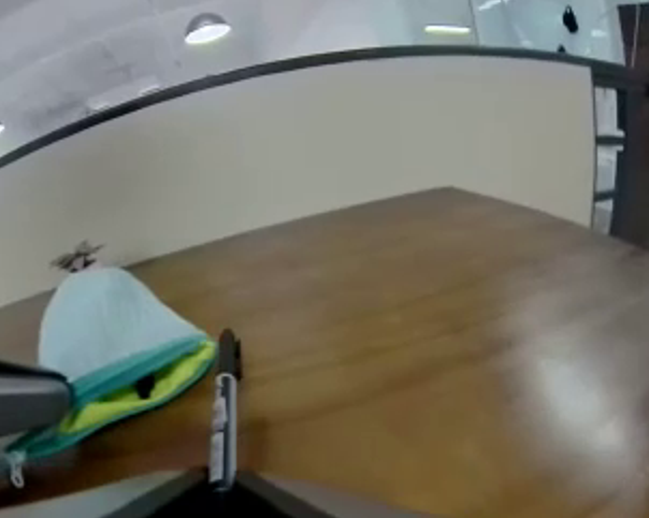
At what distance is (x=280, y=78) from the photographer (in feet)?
1.717

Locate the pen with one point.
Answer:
(224, 385)

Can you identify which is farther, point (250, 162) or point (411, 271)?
point (250, 162)

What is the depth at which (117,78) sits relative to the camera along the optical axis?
11.177 feet

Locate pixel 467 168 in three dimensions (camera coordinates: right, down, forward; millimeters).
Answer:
(301, -189, 688)

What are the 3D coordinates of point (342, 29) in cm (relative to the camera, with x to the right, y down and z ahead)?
(30.7, -243.9, 324.1)

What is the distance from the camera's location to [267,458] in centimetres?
14.8

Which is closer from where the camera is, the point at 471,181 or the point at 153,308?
the point at 153,308

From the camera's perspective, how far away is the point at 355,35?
126.06 inches

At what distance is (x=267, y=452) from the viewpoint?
15.2cm

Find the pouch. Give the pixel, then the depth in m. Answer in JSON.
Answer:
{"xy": [99, 334], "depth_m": 0.210}

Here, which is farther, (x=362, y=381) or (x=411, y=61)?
(x=411, y=61)

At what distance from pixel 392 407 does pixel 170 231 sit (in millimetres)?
492

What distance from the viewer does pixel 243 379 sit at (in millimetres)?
209

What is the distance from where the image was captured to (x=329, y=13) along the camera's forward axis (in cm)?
325.6

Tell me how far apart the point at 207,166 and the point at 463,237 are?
1.328ft

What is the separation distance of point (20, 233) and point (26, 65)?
4626 millimetres

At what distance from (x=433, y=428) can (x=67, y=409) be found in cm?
20.9

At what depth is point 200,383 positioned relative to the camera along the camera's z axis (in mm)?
207
